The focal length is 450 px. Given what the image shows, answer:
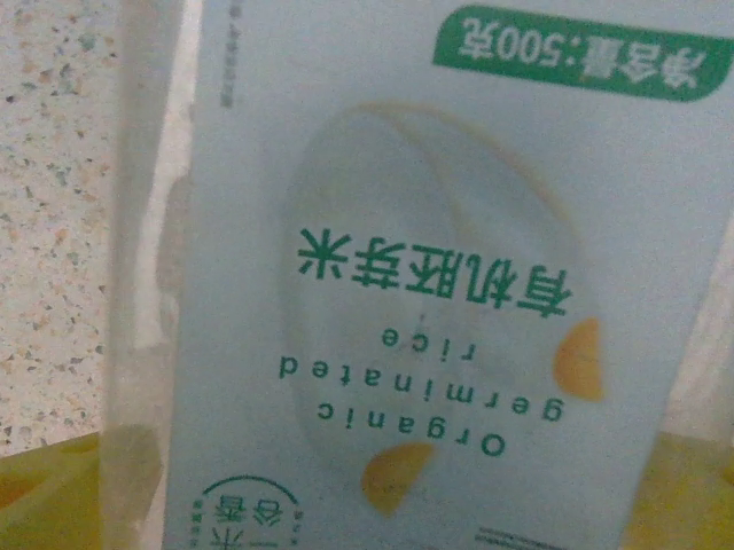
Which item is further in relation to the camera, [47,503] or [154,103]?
[154,103]

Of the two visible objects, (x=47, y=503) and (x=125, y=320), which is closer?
(x=47, y=503)

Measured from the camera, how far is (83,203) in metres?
0.109

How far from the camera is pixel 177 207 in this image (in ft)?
0.349

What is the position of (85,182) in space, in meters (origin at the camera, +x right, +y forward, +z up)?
(-0.069, 0.108, 0.024)

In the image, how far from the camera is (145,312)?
0.113 metres

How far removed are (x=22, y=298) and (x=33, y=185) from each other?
3.0 centimetres

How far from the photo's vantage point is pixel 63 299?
11.4 cm

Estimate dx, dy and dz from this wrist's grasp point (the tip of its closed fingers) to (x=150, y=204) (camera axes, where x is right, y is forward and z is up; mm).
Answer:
(-54, 15, 53)

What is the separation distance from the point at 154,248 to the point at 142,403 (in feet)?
0.134

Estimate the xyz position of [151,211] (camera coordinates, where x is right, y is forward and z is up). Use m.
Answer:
(-0.052, 0.108, 0.016)

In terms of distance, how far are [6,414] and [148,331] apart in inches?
1.98

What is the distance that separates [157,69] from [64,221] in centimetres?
4.4

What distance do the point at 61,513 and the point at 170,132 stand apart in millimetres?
79

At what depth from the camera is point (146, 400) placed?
0.378ft

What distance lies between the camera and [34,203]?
110 mm

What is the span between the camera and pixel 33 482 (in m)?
0.068

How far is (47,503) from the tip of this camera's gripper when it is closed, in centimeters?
5.6

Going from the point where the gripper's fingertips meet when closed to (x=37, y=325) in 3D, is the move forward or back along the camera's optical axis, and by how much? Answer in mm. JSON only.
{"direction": "forward", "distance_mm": 23}

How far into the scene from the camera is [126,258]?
0.111 m

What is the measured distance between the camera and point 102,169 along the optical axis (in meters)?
0.107

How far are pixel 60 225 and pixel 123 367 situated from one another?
0.128ft

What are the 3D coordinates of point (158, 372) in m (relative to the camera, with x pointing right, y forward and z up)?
(-0.053, 0.114, -0.024)

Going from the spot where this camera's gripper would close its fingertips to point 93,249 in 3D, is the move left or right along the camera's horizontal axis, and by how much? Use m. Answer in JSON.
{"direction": "left", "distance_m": 0.070}
